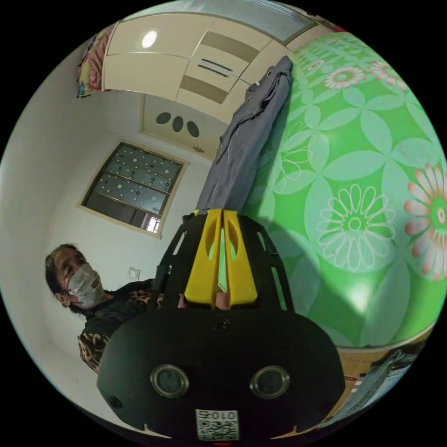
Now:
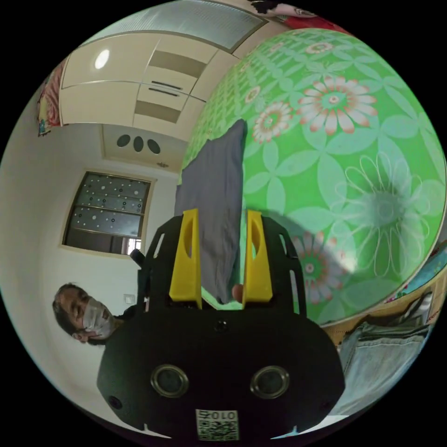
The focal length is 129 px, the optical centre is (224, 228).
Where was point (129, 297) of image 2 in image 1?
[134, 271]
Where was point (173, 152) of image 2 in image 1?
[211, 138]
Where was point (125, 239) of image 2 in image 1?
[147, 214]
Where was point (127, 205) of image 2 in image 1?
[155, 181]
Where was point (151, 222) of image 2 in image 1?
[175, 204]
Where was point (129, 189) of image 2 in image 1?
[160, 167]
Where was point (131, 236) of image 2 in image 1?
[152, 212]
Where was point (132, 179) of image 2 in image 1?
[165, 158]
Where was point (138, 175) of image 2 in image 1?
[172, 155]
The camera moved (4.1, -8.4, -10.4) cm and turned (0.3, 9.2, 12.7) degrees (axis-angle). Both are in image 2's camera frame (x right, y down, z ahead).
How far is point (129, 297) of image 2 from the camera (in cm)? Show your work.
Same point in image 1: (134, 271)
Lens distortion: too large to triangulate
Estimated depth ≈ 149.5 cm
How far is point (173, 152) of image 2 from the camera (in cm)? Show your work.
Same point in image 1: (211, 138)
Lens distortion: too large to triangulate
Estimated depth ≈ 189.8 cm
